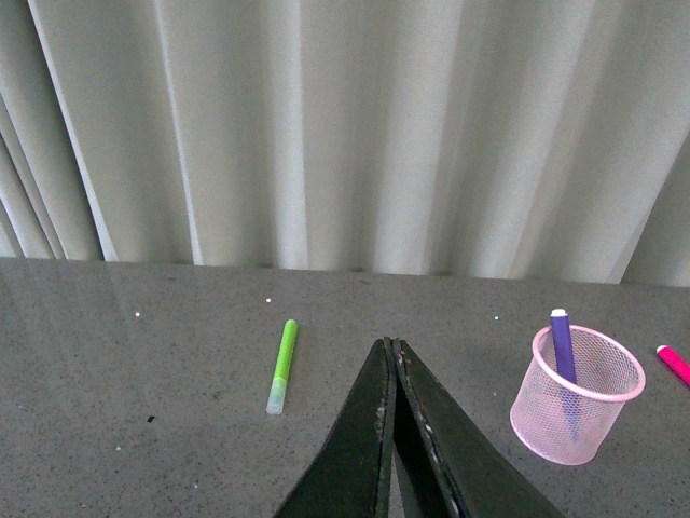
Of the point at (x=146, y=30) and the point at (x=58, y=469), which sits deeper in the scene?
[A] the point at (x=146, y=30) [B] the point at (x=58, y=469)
[A]
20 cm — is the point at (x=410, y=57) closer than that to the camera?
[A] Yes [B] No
[B]
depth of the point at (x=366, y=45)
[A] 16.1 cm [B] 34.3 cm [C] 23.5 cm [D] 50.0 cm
[D]
